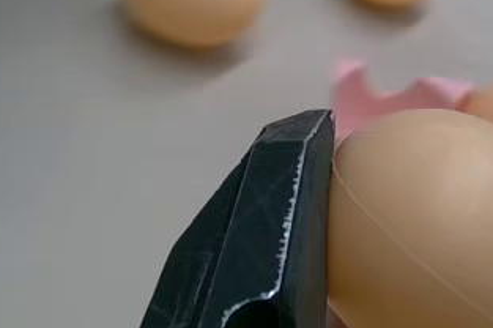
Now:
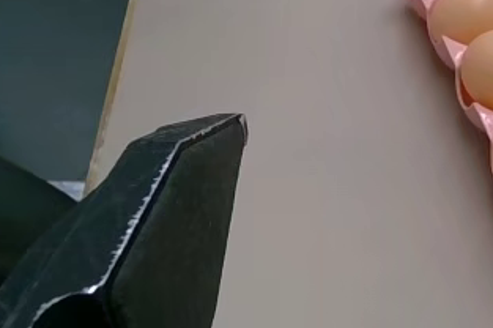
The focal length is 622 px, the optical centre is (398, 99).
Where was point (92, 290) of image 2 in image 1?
on the gripper
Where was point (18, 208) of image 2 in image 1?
out of view
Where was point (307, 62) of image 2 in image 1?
[112, 218]
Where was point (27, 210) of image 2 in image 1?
out of view
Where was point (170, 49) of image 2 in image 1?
out of view
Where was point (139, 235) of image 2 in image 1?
on the gripper
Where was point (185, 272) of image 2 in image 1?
on the gripper
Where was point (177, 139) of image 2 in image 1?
on the gripper
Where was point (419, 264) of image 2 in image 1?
out of view
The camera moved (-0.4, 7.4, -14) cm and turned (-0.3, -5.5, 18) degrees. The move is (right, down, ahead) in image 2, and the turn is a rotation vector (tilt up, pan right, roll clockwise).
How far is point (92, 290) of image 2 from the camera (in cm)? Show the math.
Match in image 1: it moves with the camera, so can't triangulate
Depth ≈ 5.5 cm
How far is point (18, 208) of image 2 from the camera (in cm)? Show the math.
Match in image 1: out of view, so can't triangulate
Depth ≈ 42.0 cm
